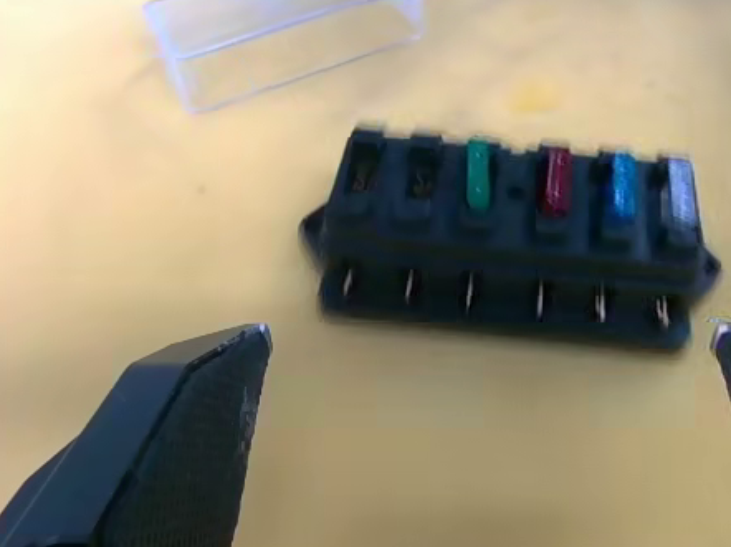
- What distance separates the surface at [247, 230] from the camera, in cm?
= 19.4
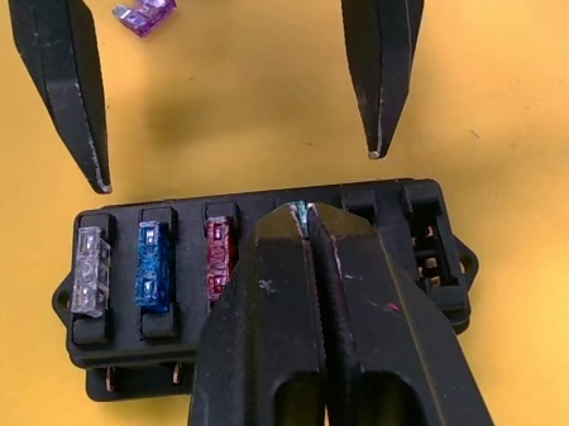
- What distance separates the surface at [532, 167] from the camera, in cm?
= 15.2
